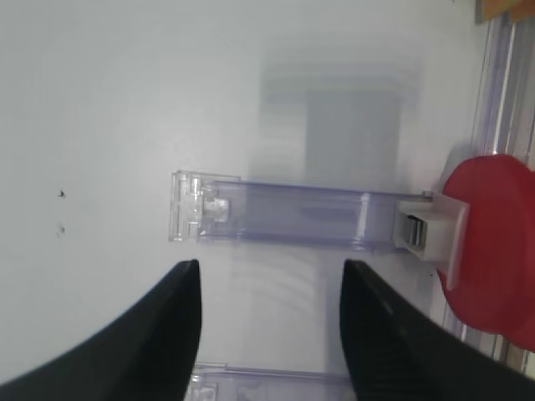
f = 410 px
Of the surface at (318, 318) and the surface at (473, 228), the surface at (318, 318) is lower.
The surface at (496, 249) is 0.07 m above the work surface.
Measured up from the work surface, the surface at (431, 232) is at 0.04 m.
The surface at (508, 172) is 0.06 m above the work surface.
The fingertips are 0.11 m off the work surface.
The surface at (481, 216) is 0.05 m above the work surface.
